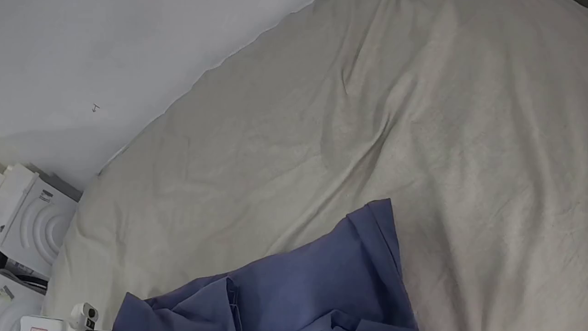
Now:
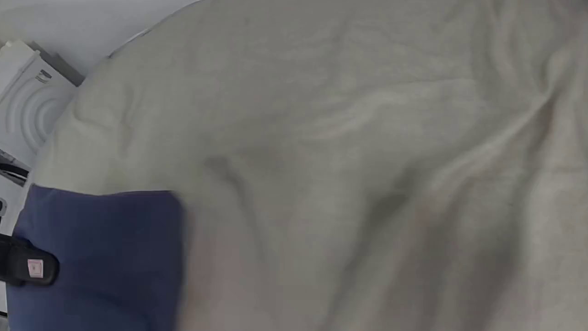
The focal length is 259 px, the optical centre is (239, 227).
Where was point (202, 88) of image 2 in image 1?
[164, 210]
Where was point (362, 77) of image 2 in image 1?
[248, 185]
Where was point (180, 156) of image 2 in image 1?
[155, 262]
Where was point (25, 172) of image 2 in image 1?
[45, 282]
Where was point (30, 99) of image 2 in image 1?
[38, 217]
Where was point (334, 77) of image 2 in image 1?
[233, 189]
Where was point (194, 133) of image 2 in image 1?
[161, 245]
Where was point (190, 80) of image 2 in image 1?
[156, 203]
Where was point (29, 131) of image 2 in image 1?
[42, 245]
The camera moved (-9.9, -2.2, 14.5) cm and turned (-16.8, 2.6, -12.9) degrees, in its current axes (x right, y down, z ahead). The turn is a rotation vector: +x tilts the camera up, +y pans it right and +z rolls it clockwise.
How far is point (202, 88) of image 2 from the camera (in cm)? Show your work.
Same point in image 1: (164, 210)
Lens distortion: too large to triangulate
Depth by eye ≈ 33.8 cm
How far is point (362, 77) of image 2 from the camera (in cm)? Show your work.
Same point in image 1: (248, 185)
Lens distortion: too large to triangulate
Depth by eye ≈ 21.2 cm
